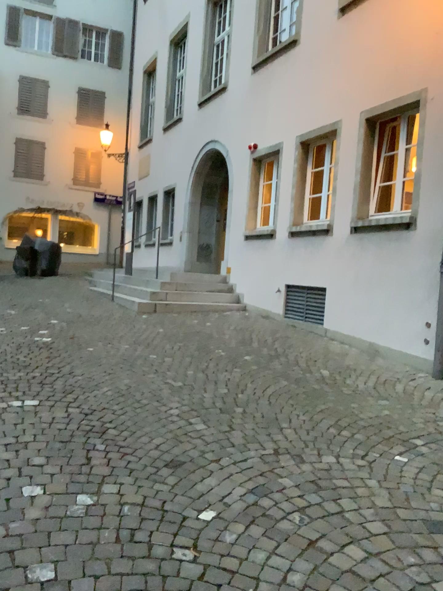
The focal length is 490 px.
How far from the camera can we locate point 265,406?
3.93 meters

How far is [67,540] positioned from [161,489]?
0.60 meters

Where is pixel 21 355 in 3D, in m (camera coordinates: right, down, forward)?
(-1.92, 0.64, 4.73)

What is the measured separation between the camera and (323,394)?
14.1ft

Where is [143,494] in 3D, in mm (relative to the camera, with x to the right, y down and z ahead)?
(-394, 1041, 2496)

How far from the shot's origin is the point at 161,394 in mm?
4027

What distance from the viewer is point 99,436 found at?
313 cm

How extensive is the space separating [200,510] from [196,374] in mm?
2260

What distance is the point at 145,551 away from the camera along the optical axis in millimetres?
2053

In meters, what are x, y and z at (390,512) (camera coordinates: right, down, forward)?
(0.86, 1.13, 2.50)

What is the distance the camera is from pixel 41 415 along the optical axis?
3.37 m

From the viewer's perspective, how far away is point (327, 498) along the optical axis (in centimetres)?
259

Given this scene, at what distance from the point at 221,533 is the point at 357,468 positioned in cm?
110

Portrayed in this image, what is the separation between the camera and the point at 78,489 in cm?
248

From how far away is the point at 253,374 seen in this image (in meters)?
4.75

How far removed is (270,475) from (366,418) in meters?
1.32

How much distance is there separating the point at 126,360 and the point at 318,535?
9.84ft
